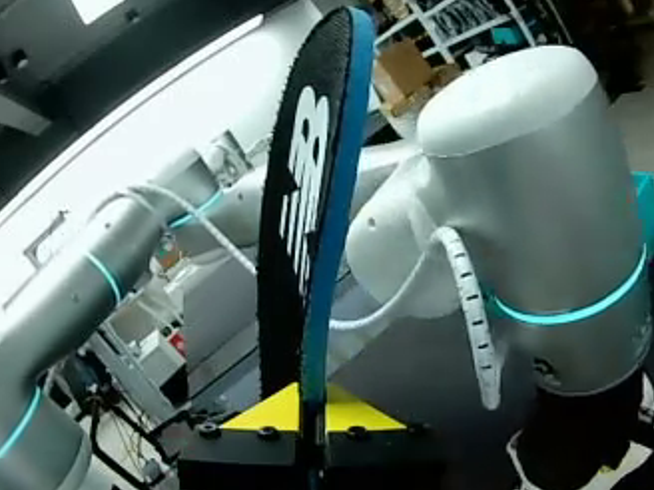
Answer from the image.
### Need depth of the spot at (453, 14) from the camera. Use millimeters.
3348

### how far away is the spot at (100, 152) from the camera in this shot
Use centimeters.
413.0

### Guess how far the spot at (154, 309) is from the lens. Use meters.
4.032

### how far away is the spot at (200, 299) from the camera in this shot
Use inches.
89.6

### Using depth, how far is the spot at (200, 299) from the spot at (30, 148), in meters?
3.360

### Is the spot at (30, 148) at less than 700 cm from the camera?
yes

